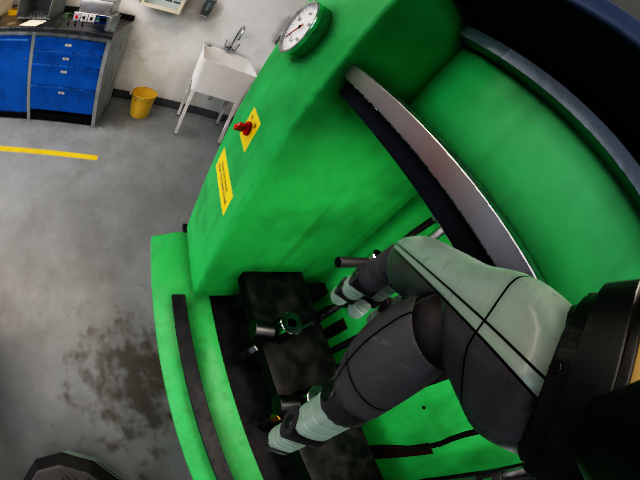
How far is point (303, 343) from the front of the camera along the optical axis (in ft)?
2.107

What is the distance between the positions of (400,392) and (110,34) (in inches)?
97.42

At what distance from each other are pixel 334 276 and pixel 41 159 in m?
2.348

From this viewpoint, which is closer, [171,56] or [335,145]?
[335,145]

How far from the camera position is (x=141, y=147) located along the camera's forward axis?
73.88 inches

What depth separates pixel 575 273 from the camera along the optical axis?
0.197 metres

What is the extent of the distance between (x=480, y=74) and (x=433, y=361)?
16.15 inches

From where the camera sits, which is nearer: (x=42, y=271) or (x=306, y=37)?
(x=306, y=37)

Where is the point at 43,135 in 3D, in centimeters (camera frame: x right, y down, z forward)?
(-236.2, -89.3, 120.2)

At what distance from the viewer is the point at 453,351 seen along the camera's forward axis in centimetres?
6.7

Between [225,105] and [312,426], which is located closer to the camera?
[312,426]

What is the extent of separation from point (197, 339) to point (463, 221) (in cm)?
68.9

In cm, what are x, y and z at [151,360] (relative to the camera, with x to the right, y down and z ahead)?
(-90.2, 64.5, 110.0)

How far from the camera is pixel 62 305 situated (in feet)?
2.961

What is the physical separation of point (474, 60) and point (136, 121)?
112.00 inches

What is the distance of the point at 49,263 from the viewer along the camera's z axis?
943 mm

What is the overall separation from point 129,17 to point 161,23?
1.160 ft

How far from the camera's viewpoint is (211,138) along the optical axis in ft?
8.385

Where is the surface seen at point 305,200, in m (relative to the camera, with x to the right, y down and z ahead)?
(-0.029, -0.079, 0.519)

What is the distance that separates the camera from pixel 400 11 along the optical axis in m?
0.239

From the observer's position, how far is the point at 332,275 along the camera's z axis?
2.855 ft

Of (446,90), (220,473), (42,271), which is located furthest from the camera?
(42,271)

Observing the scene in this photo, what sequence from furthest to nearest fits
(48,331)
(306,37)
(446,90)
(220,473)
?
(48,331)
(220,473)
(446,90)
(306,37)
